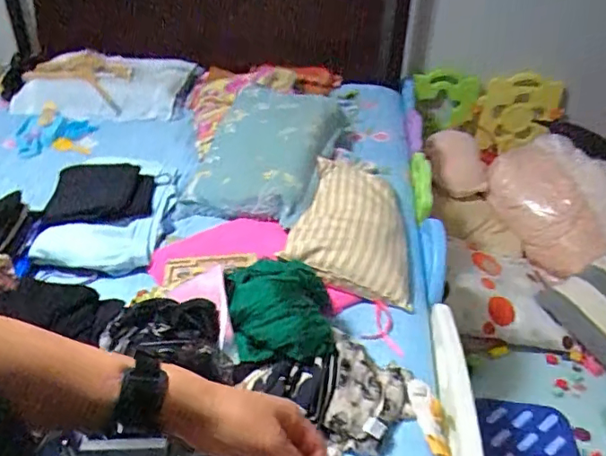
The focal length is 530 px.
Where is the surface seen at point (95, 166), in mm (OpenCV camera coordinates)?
(-673, -199, 1717)

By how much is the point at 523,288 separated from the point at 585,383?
359 millimetres

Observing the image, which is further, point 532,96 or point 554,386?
point 532,96

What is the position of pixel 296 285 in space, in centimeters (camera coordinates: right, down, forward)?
(-1.3, 11.4, 104.1)

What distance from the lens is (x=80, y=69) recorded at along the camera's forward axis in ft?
7.158

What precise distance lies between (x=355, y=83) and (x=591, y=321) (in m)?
1.198

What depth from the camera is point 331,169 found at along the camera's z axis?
1559mm

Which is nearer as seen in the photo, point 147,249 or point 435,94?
point 147,249

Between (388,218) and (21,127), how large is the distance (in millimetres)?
1440

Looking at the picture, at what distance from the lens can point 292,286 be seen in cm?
103.8

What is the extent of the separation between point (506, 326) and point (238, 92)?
1.276m

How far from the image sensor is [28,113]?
204.6 cm

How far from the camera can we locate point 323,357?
0.979m

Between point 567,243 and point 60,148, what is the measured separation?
1.892 m

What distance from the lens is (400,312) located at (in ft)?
3.991

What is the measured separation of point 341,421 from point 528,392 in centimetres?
105.4

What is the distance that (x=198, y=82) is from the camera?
7.011ft

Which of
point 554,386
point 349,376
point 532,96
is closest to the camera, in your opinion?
point 349,376

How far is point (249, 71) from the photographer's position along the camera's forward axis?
2014mm

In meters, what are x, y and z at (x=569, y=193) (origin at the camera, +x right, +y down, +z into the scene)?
(1.033, -0.134, 2.051)

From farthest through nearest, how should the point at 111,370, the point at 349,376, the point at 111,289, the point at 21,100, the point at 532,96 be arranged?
the point at 532,96, the point at 21,100, the point at 111,289, the point at 349,376, the point at 111,370

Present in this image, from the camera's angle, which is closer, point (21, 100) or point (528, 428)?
point (528, 428)

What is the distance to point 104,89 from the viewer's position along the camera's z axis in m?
2.125
